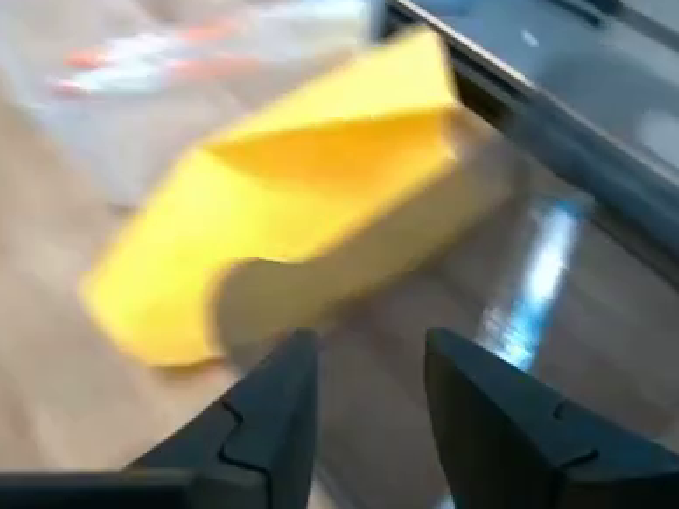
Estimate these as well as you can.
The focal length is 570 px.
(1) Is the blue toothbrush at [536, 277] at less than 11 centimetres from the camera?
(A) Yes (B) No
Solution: B
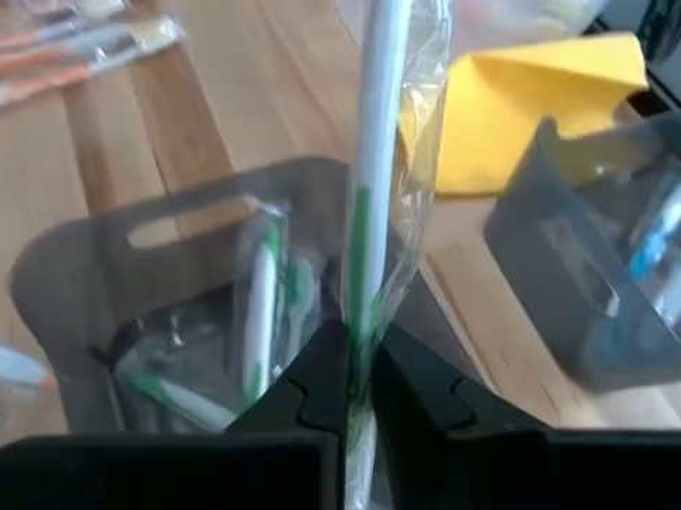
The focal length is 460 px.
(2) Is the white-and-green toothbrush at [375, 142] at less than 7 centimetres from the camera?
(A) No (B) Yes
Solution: A
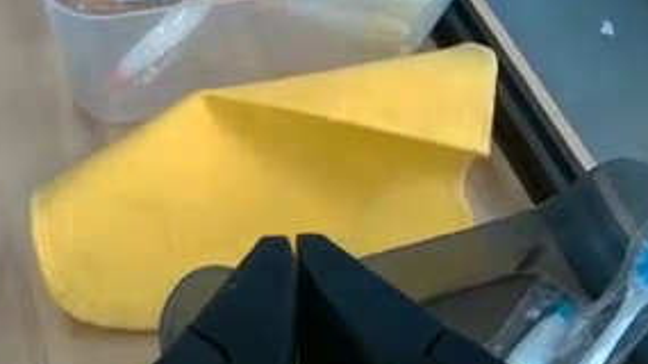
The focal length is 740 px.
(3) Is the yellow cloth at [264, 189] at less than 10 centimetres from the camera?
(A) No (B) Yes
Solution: A
